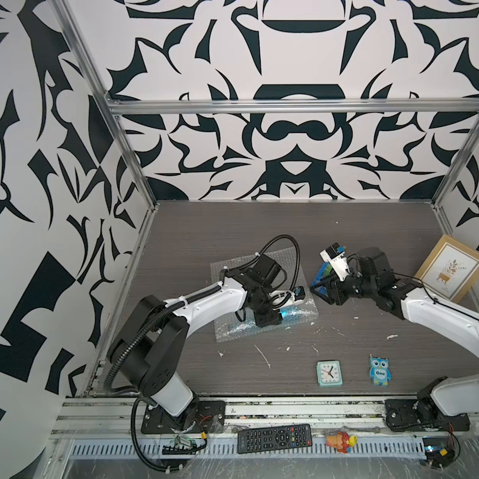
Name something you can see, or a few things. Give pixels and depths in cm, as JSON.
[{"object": "blue owl figurine", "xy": [380, 372], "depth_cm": 81.1}, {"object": "small teal alarm clock", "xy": [329, 371], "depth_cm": 80.7}]
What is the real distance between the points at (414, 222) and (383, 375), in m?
0.630
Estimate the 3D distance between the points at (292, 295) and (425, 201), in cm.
80.8
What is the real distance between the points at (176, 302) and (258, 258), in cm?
28.2
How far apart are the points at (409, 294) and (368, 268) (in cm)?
10.7
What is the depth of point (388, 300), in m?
0.638
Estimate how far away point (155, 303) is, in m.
0.489
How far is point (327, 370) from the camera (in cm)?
81.1
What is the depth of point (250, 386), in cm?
80.7
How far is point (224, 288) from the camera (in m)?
0.598
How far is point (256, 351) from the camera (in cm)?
86.2
